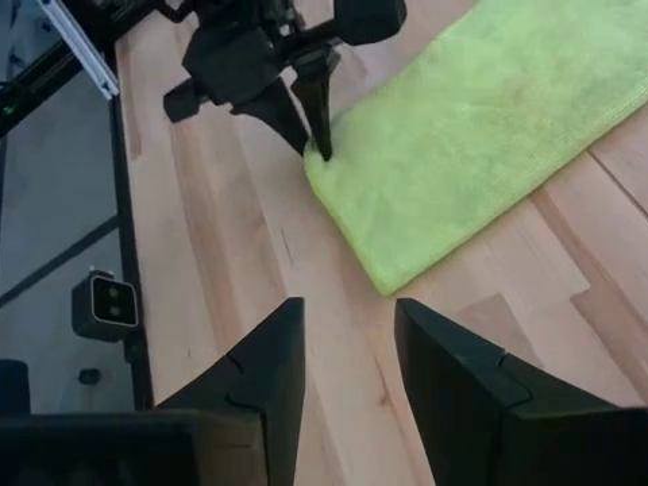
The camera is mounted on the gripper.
For this photo, is the surface at (24,342) or the surface at (120,115) closer to the camera? surface at (120,115)
Is the surface at (177,142) or is the surface at (564,246) the farther one from the camera? surface at (177,142)
closer to camera: the surface at (228,65) or the surface at (389,196)? surface at (228,65)
Check whether the distance from the camera to the surface at (647,53) is below 40 cm. Yes
Checking: how far is the surface at (647,53) from the surface at (564,246) (cm)? Just the number. 13.7
The surface at (228,65) and the surface at (177,142): distance (cm)? Just the number. 22.4
